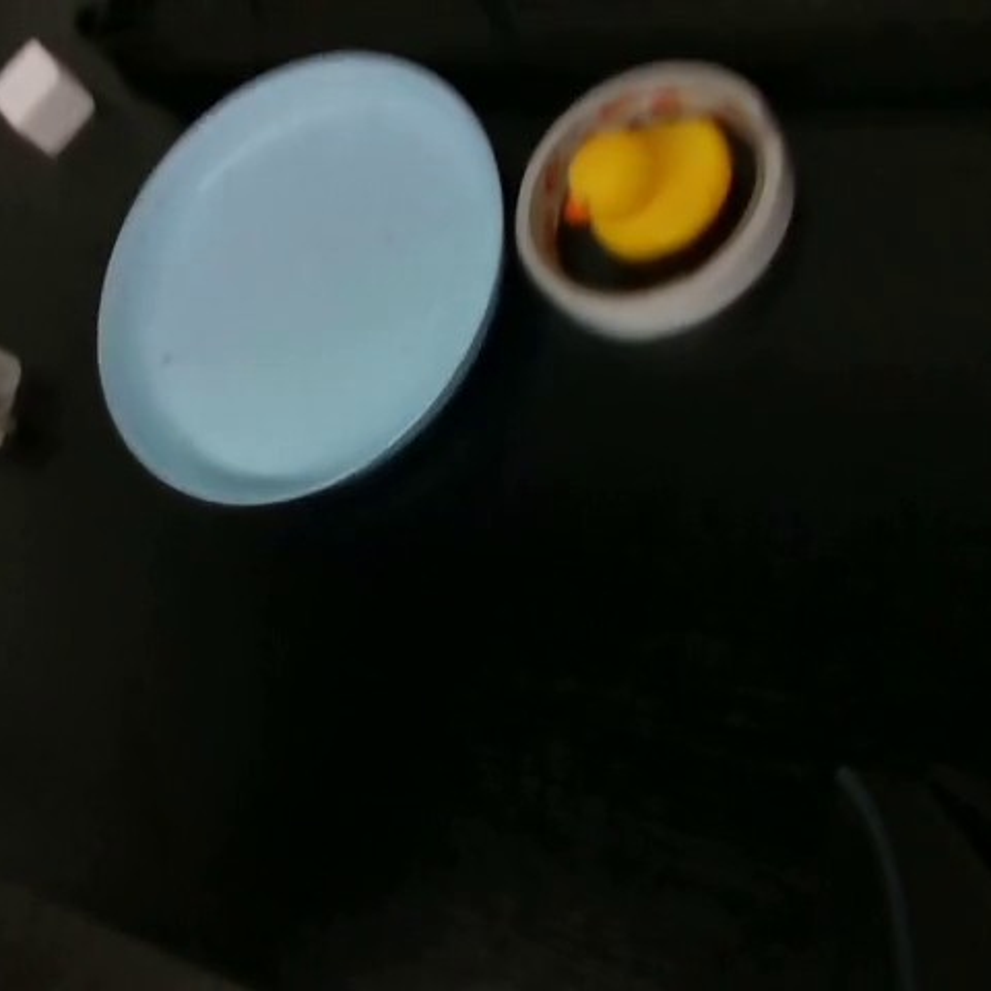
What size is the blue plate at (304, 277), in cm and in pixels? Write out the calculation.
Actual span ≈ 18.7 cm
Opposite edges: (228, 502), (377, 56)
Span in the image = √((377 − 228)² + (502 − 56)²) = 470 px
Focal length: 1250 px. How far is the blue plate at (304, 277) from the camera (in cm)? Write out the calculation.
Distance from the camera = focal length × actual span ÷ span in the image = 1250 × 18.7 ÷ 470 = 49.7 cm
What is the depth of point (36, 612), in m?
0.53
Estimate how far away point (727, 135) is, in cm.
41.5
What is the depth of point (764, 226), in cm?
39.7
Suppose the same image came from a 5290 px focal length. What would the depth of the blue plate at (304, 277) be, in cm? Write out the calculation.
Distance from the camera = focal length × actual span ÷ span in the image = 5290 × 18.7 ÷ 470 = 210.5 cm
